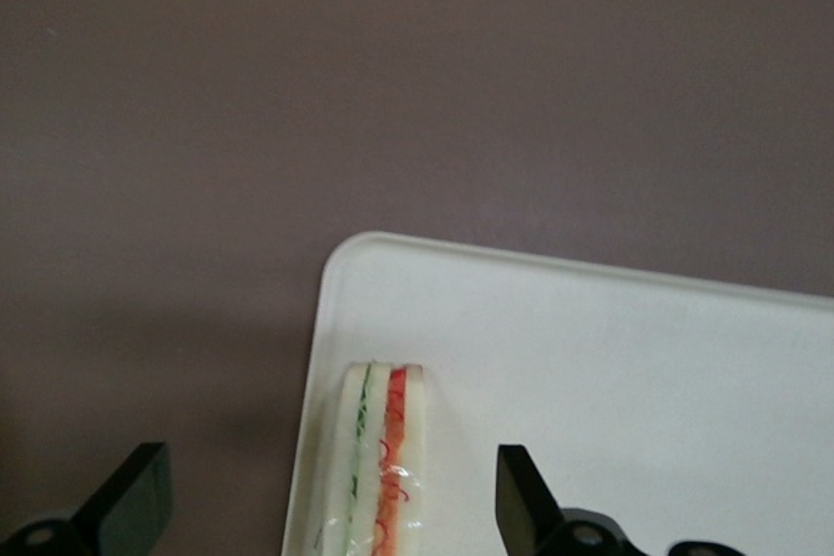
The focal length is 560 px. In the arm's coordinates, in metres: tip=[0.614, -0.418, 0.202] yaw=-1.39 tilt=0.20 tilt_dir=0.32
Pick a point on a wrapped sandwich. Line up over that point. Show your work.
Wrapped sandwich: at (373, 487)
Going straight down, the gripper lands at: (367, 367)
Offset right in the image ≈ 0.005 m
Offset up in the image ≈ -0.059 m
Image right, in the arm's axes = (cos(yaw), sin(yaw)) = (cos(-1.39), sin(-1.39)) = (0.180, -0.984)
Image up, in the arm's axes = (-sin(yaw), cos(yaw)) = (0.984, 0.180)
Move = offset right × image right + offset up × image up = 0.005 × (0.180, -0.984) + (-0.059) × (0.984, 0.180) = (-0.057, -0.016) m
New position = tip + move = (0.614, -0.418) + (-0.057, -0.016) = (0.557, -0.434) m
Length of the move = √((-0.057)² + (-0.016)²) = 0.059 m
Lined up to begin with (within 0.02 m)? 0.059 ≥ 0.02, so no
